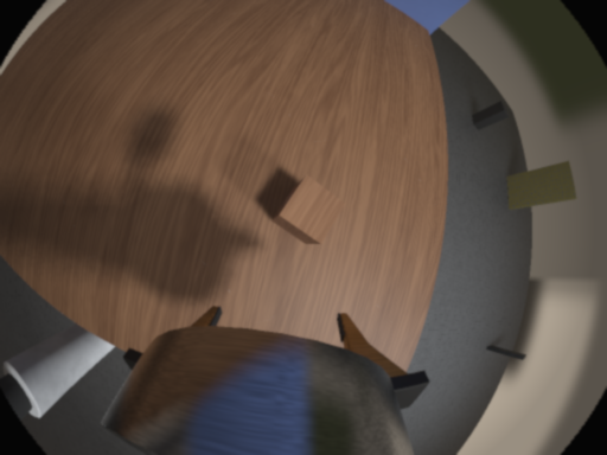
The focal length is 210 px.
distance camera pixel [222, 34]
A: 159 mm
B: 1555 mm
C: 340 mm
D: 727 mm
A: 159 mm
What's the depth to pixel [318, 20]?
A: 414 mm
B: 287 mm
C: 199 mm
C: 199 mm
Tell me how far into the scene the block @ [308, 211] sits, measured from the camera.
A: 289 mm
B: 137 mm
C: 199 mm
B: 137 mm
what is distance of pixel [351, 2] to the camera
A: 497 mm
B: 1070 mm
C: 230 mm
C: 230 mm
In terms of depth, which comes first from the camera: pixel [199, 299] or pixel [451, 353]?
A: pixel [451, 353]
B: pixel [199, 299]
B: pixel [199, 299]
